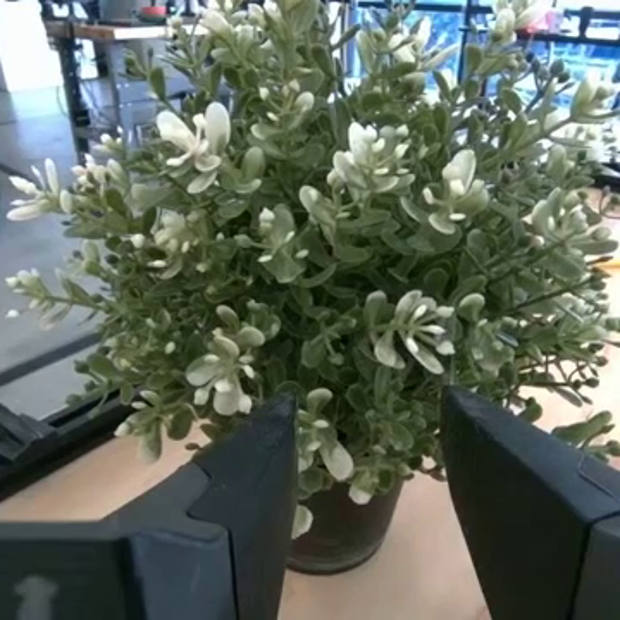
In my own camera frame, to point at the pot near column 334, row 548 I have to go down.
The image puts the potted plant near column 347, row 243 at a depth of 140 mm.
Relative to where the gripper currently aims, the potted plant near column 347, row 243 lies 2 mm to the left and 24 mm up.
